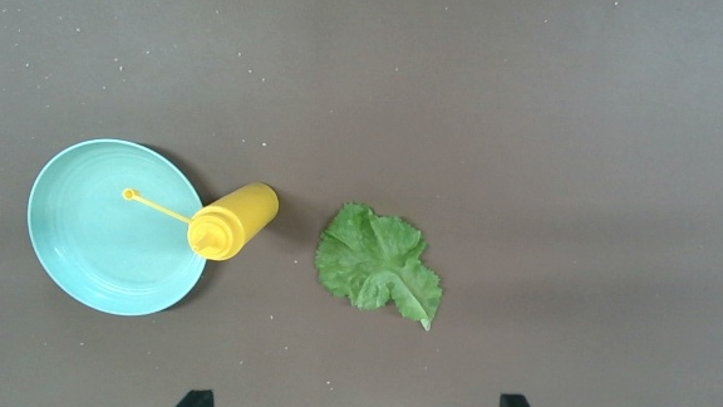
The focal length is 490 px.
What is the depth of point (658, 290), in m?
0.562
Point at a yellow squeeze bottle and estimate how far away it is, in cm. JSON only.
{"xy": [224, 225], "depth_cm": 39.8}
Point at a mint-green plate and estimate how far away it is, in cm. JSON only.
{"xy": [121, 256], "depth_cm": 55.6}
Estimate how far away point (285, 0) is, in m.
0.495
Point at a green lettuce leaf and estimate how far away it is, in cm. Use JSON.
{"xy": [369, 264], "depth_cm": 54.9}
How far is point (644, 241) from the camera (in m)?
0.549
